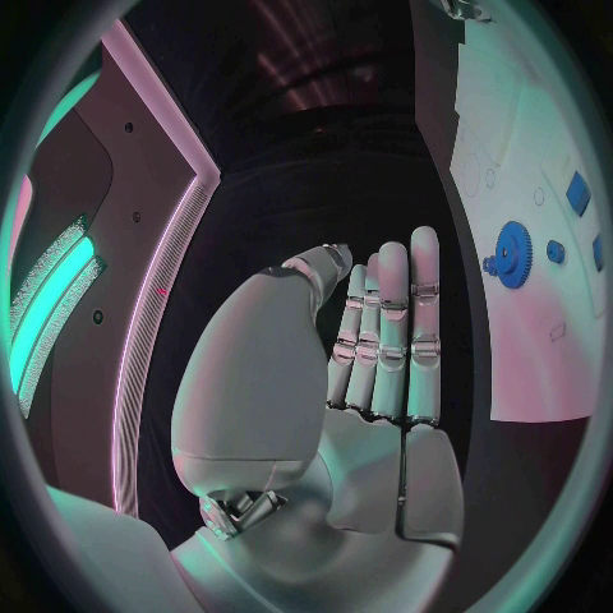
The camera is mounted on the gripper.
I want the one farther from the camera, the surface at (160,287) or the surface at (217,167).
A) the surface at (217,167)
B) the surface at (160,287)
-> A)
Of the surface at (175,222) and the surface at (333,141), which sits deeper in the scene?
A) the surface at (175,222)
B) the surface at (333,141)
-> A)
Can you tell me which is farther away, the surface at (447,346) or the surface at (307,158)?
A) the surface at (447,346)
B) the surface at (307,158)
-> B)
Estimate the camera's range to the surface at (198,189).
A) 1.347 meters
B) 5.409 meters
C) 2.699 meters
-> A)
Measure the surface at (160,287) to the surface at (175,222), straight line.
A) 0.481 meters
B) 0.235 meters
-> A)
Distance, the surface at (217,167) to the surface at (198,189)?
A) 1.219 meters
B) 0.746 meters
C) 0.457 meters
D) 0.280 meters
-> D)
